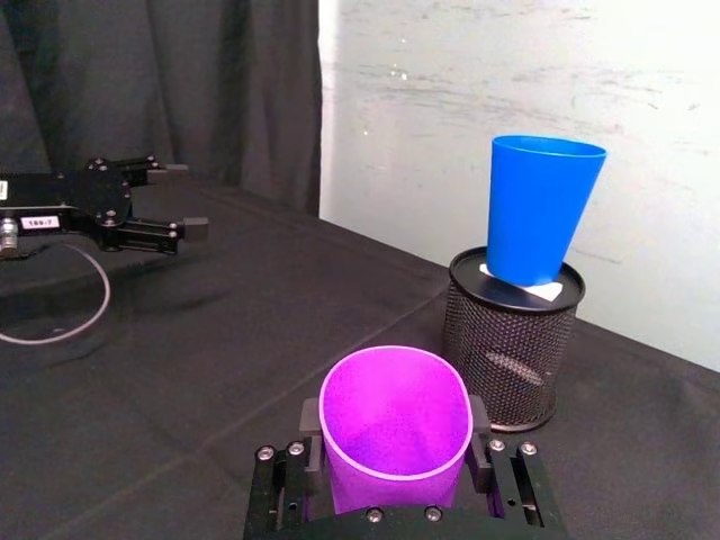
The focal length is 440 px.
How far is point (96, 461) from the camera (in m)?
0.255
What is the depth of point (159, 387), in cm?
31.4
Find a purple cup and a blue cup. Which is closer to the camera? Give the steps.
Purple cup: pixel (396, 415), depth ~ 17.3 cm
Blue cup: pixel (543, 177), depth ~ 23.3 cm
Compare the depths: 17.3 < 23.3
Closer: purple cup
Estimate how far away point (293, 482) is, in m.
0.129
